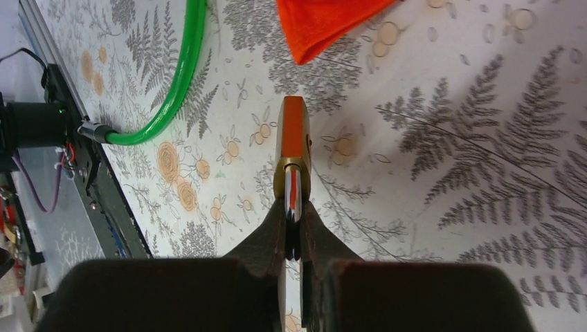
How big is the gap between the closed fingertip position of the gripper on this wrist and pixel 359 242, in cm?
4.7

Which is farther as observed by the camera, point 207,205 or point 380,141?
point 207,205

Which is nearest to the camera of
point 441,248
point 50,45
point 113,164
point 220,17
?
point 441,248

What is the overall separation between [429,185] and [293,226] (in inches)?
2.74

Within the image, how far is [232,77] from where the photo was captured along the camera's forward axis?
0.214 metres

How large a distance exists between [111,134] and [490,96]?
0.354 metres

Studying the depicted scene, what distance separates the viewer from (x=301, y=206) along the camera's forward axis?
12.0cm

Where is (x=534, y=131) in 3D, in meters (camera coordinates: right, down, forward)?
(0.091, -0.015, 0.113)

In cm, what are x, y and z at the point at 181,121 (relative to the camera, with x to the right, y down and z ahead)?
(-10.2, -4.2, 26.3)

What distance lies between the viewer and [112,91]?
0.343 m

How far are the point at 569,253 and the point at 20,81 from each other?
0.830 m

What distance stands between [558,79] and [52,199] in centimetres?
74.1

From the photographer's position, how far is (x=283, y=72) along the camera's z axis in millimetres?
185

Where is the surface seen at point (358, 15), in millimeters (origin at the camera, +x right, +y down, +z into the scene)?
(27, -68, 131)

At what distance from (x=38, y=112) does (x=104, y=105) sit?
4.60 inches

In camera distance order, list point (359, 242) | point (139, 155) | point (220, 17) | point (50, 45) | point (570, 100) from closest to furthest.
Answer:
point (570, 100), point (359, 242), point (220, 17), point (139, 155), point (50, 45)

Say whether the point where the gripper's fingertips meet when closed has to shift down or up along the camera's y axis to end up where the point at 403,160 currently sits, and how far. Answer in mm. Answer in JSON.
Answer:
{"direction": "up", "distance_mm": 23}

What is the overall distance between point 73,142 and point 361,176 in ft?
1.447

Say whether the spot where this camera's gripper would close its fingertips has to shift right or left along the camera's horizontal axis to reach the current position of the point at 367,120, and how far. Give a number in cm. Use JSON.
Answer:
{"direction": "right", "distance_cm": 3.7}

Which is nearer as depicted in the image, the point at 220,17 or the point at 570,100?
the point at 570,100

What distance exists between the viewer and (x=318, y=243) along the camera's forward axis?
90 millimetres

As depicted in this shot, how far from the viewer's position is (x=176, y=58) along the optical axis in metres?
0.254

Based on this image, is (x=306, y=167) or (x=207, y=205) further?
(x=207, y=205)

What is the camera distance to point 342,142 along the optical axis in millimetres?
166

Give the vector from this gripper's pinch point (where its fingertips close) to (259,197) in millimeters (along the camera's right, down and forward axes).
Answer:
(-25, 2, 63)

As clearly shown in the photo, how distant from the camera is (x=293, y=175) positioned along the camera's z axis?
12.2 cm

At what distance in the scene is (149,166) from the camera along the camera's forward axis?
31.2cm
